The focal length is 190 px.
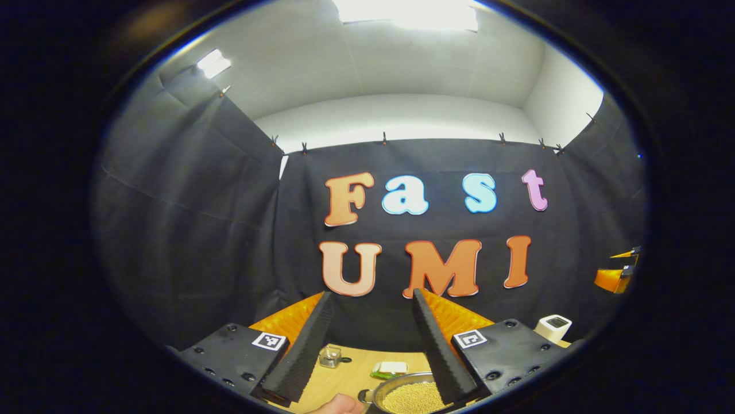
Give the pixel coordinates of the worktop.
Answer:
[344, 376]

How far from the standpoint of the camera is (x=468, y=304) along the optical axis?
473mm

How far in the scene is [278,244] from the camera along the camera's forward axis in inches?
27.73
